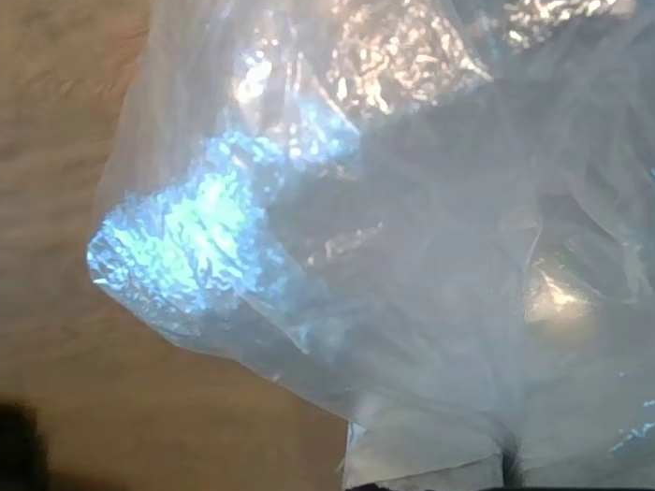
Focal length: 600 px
The distance from the camera to the spot at pixel (186, 489) is 72.8 centimetres.
Measured from the camera, the spot at pixel (65, 235) is 70.8 centimetres away.
The estimated distance from the spot at pixel (78, 318) to the spot at pixel (214, 387) is 16.8 centimetres.
The distance from the camera to the spot at pixel (70, 353) is 71.9 centimetres.
